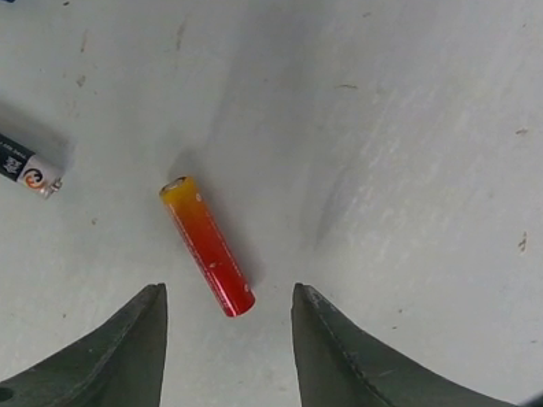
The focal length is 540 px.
[request] Along its longest axis, how long is the red battery, in mm? No need to be exact. Number only.
[reply] 44
[request] the red battery how wide
Measure in mm. No need to be exact. Number only.
[reply] 10
